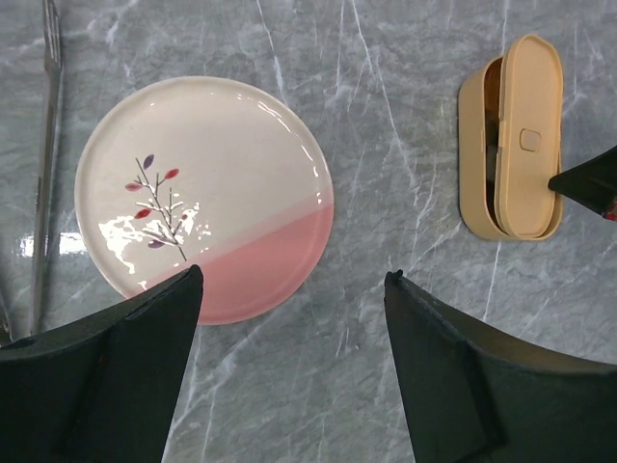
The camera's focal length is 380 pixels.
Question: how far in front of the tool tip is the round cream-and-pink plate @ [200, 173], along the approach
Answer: 16.0 centimeters

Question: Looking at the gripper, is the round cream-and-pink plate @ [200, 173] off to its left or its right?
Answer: Left

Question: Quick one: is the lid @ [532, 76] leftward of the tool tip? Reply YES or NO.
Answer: NO

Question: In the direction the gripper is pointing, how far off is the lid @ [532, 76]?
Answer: 28.3 centimeters

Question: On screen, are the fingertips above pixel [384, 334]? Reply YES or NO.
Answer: YES

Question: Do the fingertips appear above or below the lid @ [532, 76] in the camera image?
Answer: Below

